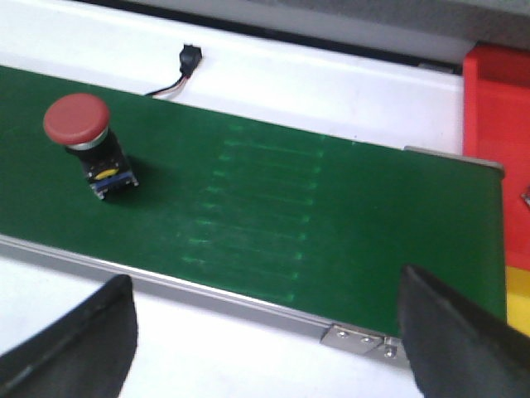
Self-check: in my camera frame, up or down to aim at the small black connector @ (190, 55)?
Move up in the image.
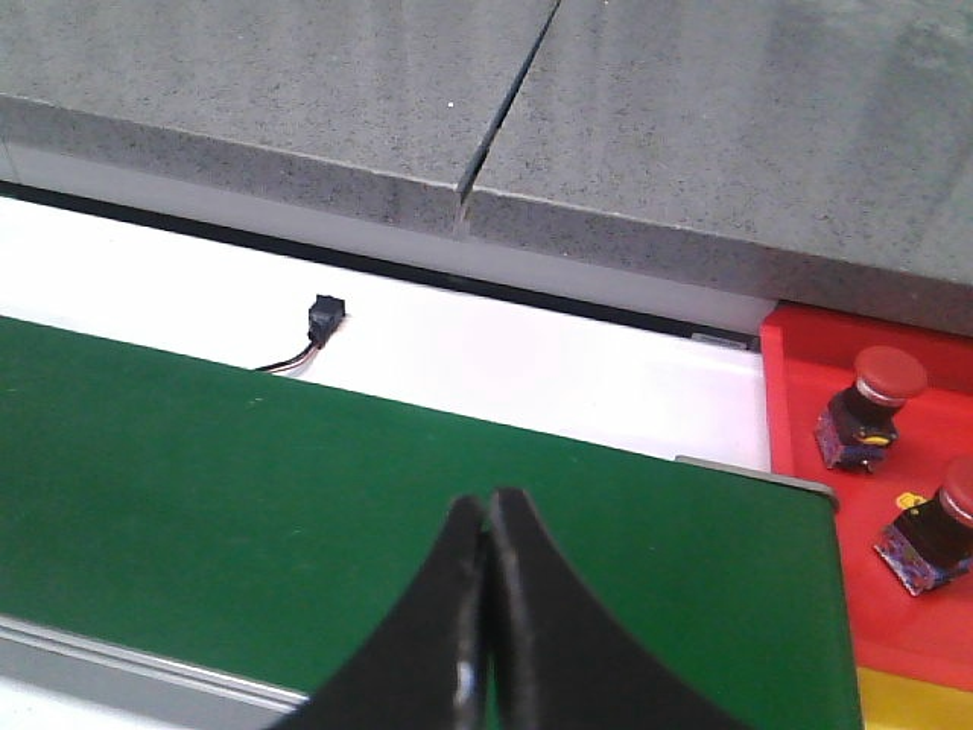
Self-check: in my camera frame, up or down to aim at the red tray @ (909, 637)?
Move down in the image.
